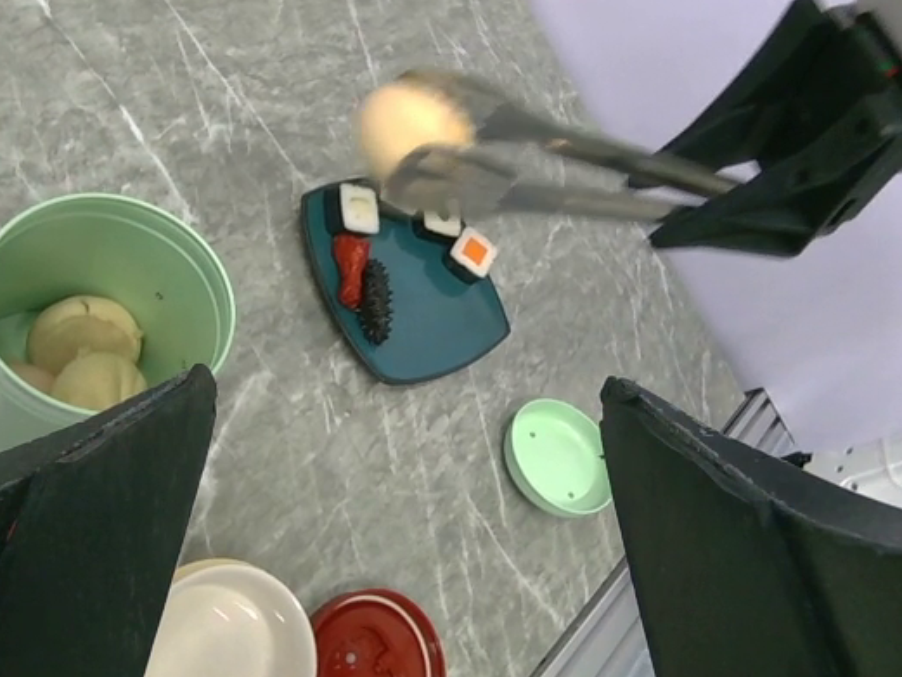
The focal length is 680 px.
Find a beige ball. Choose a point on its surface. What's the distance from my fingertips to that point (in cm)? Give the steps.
Where the fingertips would meet: at (405, 390), depth ~ 14.9 cm
Beige ball: at (82, 322), depth ~ 36.3 cm
Forward = object depth - fingertip depth = 36.3 - 14.9 = 21.4 cm
Right of the fingertips ~ -18.2 cm
Down from the fingertips ~ -1.0 cm
Straight-line distance = sqrt(forward**2 + right**2 + down**2) = sqrt(21.4**2 + (-18.2)**2 + (-1.0)**2) = 28.1 cm
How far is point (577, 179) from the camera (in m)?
0.860
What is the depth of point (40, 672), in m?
0.086
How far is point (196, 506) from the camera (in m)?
0.430
